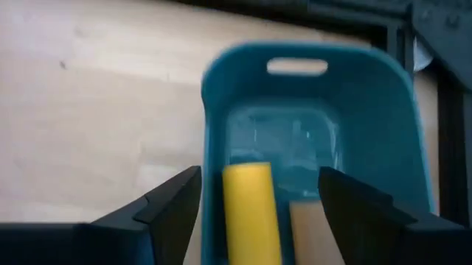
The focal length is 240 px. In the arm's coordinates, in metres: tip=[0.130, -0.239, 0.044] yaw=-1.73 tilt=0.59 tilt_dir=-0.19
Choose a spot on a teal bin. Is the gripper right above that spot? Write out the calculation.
Teal bin: pixel (383, 132)
Spot straight below the gripper: (255, 176)
Gap right in the image: about 0.070 m
Gap up in the image: about 0.023 m
Image right, in the arm's axes = (cos(yaw), sin(yaw)) = (cos(-1.73), sin(-1.73)) = (-0.159, -0.987)
Image up, in the arm's axes = (-sin(yaw), cos(yaw)) = (0.987, -0.159)
Move = gap right * image right + gap up * image up = 0.070 * (-0.159, -0.987) + 0.023 * (0.987, -0.159) = (0.012, -0.073) m
Target = tip + move = (0.130, -0.239) + (0.012, -0.073) = (0.142, -0.312) m
Length of the move = sqrt(0.012^2 + (-0.073)^2) = 0.074 m
Lined up (within 0.02 m)? 0.074 >= 0.02, so no
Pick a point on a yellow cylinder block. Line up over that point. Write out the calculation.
Yellow cylinder block: pixel (249, 206)
Spot straight below the gripper: (255, 176)
Gap right in the image: about -0.004 m
Gap up in the image: about -0.016 m
Image right, in the arm's axes = (cos(yaw), sin(yaw)) = (cos(-1.73), sin(-1.73)) = (-0.159, -0.987)
Image up, in the arm's axes = (-sin(yaw), cos(yaw)) = (0.987, -0.159)
Move = gap right * image right + gap up * image up = -0.004 * (-0.159, -0.987) + (-0.016) * (0.987, -0.159) = (-0.015, 0.006) m
Target = tip + move = (0.130, -0.239) + (-0.015, 0.006) = (0.115, -0.233) m
Length of the move = sqrt((-0.015)^2 + 0.006^2) = 0.016 m
Lined up before moving (within 0.02 m)? 0.016 < 0.02, so yes
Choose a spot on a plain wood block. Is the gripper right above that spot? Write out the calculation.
Plain wood block: pixel (313, 228)
Spot straight below the gripper: (255, 176)
Gap right in the image: about 0.034 m
Gap up in the image: about -0.029 m
Image right, in the arm's axes = (cos(yaw), sin(yaw)) = (cos(-1.73), sin(-1.73)) = (-0.159, -0.987)
Image up, in the arm's axes = (-sin(yaw), cos(yaw)) = (0.987, -0.159)
Move = gap right * image right + gap up * image up = 0.034 * (-0.159, -0.987) + (-0.029) * (0.987, -0.159) = (-0.034, -0.029) m
Target = tip + move = (0.130, -0.239) + (-0.034, -0.029) = (0.096, -0.268) m
Length of the move = sqrt((-0.034)^2 + (-0.029)^2) = 0.045 m
Lined up (within 0.02 m)? 0.045 >= 0.02, so no
